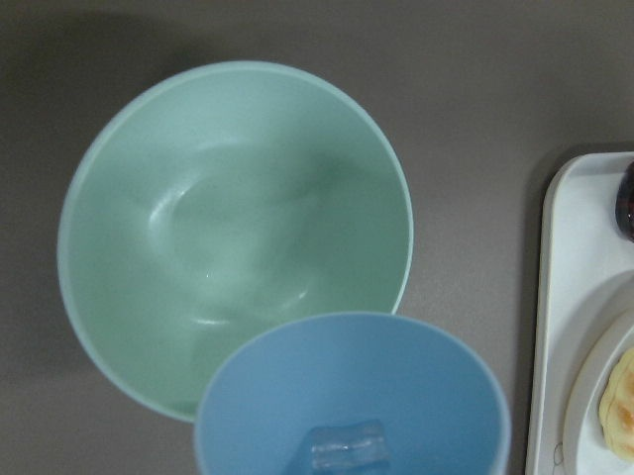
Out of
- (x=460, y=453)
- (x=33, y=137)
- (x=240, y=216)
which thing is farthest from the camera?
(x=240, y=216)

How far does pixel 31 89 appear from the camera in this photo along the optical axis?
7.51 inches

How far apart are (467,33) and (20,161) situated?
0.24 meters

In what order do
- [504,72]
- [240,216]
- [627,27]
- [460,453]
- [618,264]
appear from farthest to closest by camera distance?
[618,264]
[627,27]
[504,72]
[240,216]
[460,453]

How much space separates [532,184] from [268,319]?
195 mm

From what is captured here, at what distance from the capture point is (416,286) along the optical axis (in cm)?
28.0

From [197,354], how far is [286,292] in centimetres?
5.5

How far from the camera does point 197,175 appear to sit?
0.22m

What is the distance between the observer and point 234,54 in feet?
0.72

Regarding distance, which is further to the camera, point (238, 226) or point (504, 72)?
point (504, 72)

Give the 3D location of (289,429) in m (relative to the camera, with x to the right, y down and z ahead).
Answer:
(-0.009, 0.064, 0.156)

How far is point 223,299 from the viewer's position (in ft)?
0.77

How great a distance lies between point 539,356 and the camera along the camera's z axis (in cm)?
32.8

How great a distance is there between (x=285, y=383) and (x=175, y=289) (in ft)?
0.29

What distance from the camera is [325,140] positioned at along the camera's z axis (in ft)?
0.74

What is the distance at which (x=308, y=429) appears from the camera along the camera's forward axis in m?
0.16

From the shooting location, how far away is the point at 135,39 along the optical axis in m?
0.20

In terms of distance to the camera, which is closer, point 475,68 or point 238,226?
point 238,226

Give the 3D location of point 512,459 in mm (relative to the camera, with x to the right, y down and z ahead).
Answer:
(143, 161, 338)

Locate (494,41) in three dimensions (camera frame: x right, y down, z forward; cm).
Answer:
(10.6, -12.0, 27.6)

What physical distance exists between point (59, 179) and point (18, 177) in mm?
16

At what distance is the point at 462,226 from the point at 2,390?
0.26 m

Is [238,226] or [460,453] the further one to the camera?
[238,226]
